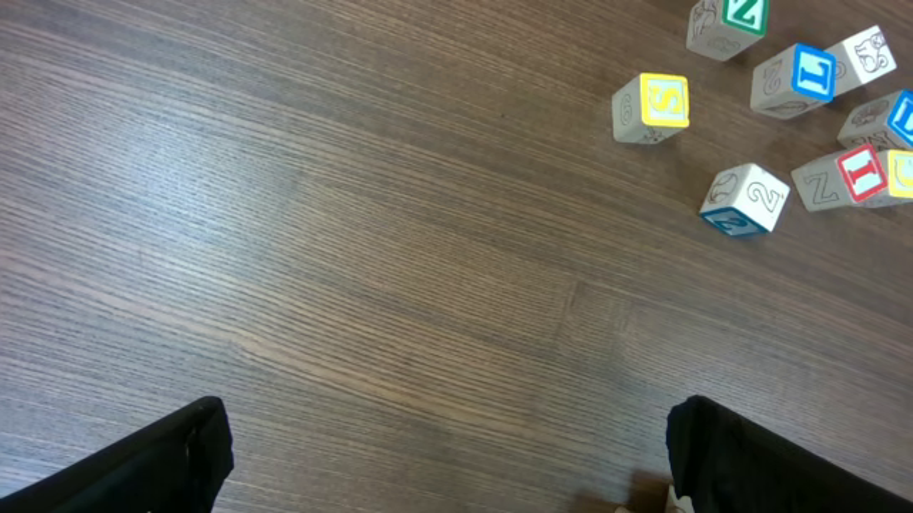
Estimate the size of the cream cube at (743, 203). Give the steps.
True size ≈ 4.1 cm
Edge pixels: (729, 233), (761, 168)
Apparent size = √((761 - 729)² + (233 - 168)²) = 72 px
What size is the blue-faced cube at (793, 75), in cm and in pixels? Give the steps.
True size ≈ 4.5 cm
Edge pixels: (791, 118), (796, 44)
Apparent size = √((796 - 791)² + (118 - 44)²) = 74 px
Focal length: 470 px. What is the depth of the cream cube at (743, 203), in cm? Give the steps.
Distance = focal length · true size / apparent size = 470 · 4.1 / 72 = 26.8 cm
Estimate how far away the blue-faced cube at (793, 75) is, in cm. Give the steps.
Distance = focal length · true size / apparent size = 470 · 4.5 / 74 = 28.6 cm
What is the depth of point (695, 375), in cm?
27.8
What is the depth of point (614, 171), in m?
0.279
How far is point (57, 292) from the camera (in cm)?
21.8
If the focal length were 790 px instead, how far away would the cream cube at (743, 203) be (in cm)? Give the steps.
Distance = focal length · true size / apparent size = 790 · 4.1 / 72 = 45.0 cm
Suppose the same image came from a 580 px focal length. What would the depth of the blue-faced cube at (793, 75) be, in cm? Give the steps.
Distance = focal length · true size / apparent size = 580 · 4.5 / 74 = 35.3 cm
